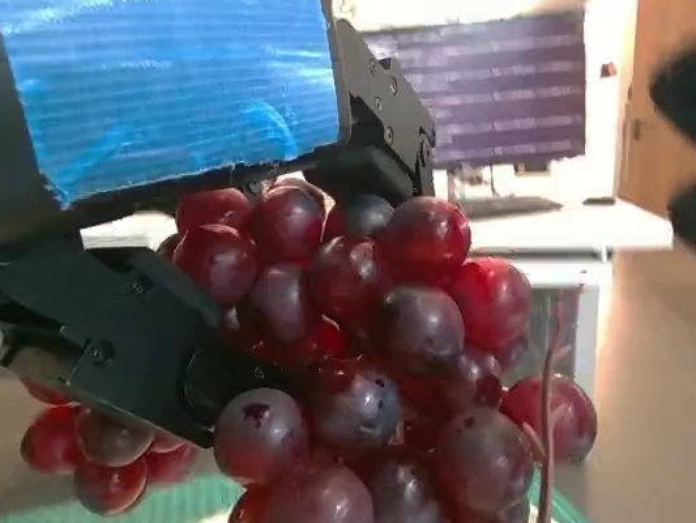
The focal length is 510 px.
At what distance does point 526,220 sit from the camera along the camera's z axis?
1244 millimetres

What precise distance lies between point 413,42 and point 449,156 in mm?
287

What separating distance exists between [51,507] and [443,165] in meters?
1.117

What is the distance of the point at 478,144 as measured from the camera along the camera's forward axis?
128.0 cm

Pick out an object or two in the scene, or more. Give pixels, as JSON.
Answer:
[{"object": "grapes", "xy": [383, 358]}]

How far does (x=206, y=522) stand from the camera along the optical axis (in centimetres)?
34.7

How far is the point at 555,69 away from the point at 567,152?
200mm

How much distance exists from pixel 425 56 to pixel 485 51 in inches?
5.60

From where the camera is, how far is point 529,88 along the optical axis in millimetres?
1228

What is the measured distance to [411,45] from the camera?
47.66 inches

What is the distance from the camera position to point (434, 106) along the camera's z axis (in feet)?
4.105

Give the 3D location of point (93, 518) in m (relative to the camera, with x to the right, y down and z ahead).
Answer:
(-0.183, 0.184, 0.363)

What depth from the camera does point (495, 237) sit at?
115.5 cm

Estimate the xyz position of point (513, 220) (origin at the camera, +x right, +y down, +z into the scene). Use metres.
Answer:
(0.403, -0.100, 1.250)

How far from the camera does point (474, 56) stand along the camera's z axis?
3.989ft
